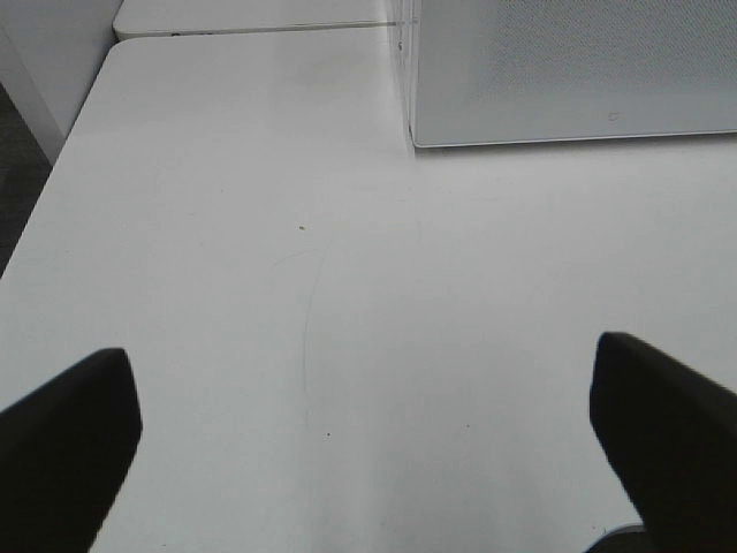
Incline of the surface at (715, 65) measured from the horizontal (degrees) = 89 deg
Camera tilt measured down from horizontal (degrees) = 53 deg
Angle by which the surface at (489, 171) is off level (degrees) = 0 deg
